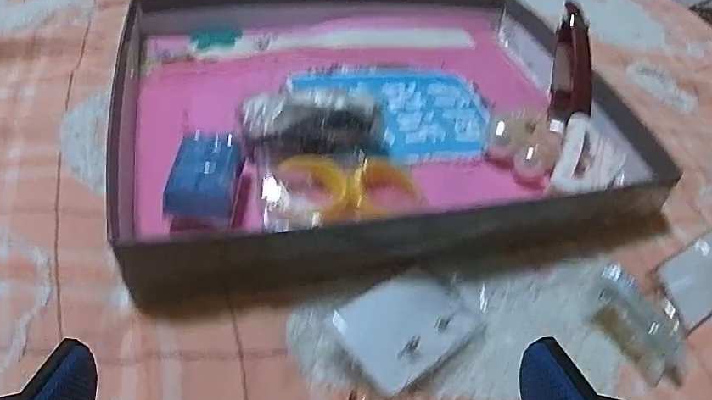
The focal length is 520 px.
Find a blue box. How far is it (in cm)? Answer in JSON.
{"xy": [202, 173], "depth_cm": 22.8}
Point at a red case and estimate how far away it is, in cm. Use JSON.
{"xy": [571, 63], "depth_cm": 30.8}
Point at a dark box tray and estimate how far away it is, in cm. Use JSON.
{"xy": [391, 236], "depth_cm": 21.3}
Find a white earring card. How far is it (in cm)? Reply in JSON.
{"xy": [404, 330], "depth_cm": 20.0}
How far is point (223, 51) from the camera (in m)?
0.35
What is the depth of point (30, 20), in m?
0.37
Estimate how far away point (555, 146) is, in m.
0.27
